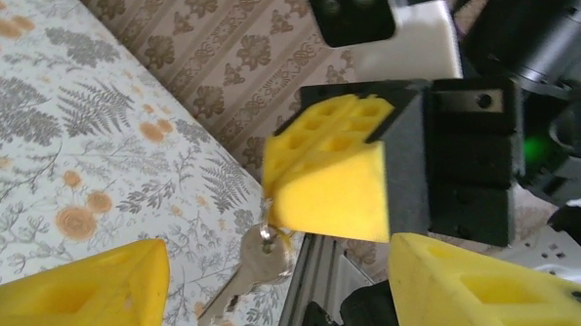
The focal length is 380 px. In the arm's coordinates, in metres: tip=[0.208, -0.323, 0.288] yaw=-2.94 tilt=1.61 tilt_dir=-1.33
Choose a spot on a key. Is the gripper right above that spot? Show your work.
Key: at (267, 262)
Going straight down, the gripper lands: below the image
Offset right in the image ≈ 0.011 m
Offset up in the image ≈ 0.021 m
Image right, in the arm's axes = (cos(yaw), sin(yaw)) = (cos(-2.94), sin(-2.94)) = (-0.980, -0.200)
Image up, in the arm's axes = (-sin(yaw), cos(yaw)) = (0.200, -0.980)
Move = offset right × image right + offset up × image up = 0.011 × (-0.980, -0.200) + 0.021 × (0.200, -0.980) = (-0.007, -0.023) m
Target = tip + move = (0.208, -0.323) + (-0.007, -0.023) = (0.201, -0.346) m
Distance to move = √((-0.007)² + (-0.023)²) = 0.024 m
Lined up (within 0.02 m)? 0.024 ≥ 0.02, so no
